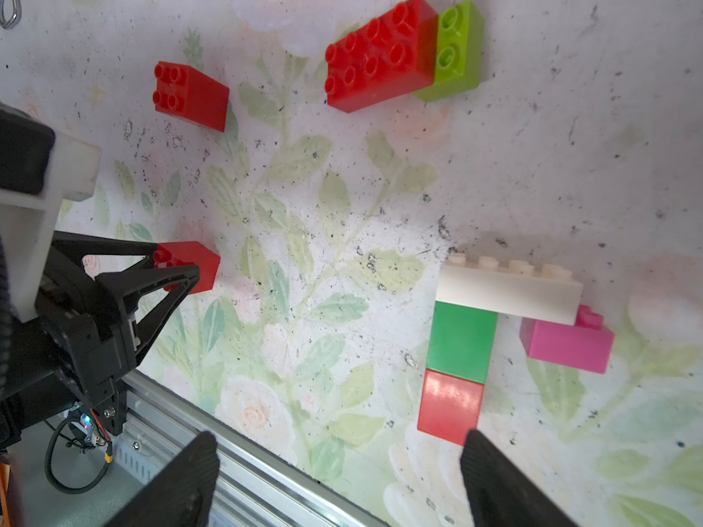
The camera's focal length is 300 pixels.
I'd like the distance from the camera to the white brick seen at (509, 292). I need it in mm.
150
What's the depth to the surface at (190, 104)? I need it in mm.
213
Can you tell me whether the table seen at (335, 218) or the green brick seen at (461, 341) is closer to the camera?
green brick
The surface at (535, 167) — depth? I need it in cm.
16.9
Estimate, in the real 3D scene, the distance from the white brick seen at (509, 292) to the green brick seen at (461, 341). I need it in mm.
35
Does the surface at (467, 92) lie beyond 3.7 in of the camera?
Yep
